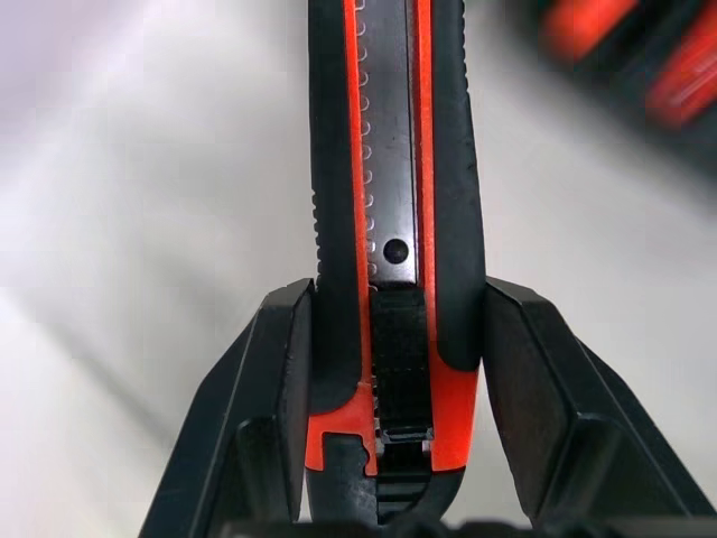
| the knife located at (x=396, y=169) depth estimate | 8.9 centimeters |
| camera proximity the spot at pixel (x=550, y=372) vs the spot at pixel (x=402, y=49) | the spot at pixel (x=550, y=372) |
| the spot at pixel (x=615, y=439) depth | 6.0 centimeters |
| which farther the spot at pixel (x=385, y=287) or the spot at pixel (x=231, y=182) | the spot at pixel (x=231, y=182) |
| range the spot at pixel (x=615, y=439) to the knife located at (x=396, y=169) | 5.9 centimeters |
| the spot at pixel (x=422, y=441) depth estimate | 9.3 centimeters |
